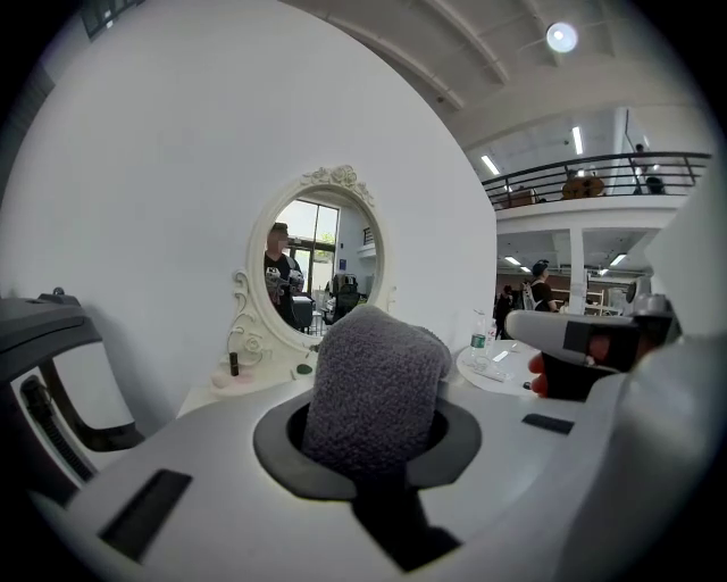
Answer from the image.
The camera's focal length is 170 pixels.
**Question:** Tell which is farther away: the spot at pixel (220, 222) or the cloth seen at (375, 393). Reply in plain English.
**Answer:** Comparing how far the spot at pixel (220, 222) and the cloth seen at (375, 393) are from the camera, the farther is the spot at pixel (220, 222).

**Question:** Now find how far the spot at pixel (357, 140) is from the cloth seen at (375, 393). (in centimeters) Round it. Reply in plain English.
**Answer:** The direct distance between the cloth seen at (375, 393) and the spot at pixel (357, 140) works out to 84 centimeters.

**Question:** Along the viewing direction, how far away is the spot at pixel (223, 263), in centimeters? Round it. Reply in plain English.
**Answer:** The z-distance from the camera to the spot at pixel (223, 263) is 42 centimeters.

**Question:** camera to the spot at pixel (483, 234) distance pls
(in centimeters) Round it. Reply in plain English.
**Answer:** The camera sees the spot at pixel (483, 234) at a depth of 127 centimeters.

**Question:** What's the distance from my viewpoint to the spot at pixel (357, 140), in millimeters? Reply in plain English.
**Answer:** The spot at pixel (357, 140) is at a depth of 580 millimeters.

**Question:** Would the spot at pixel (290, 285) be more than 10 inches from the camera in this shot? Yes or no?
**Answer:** Yes

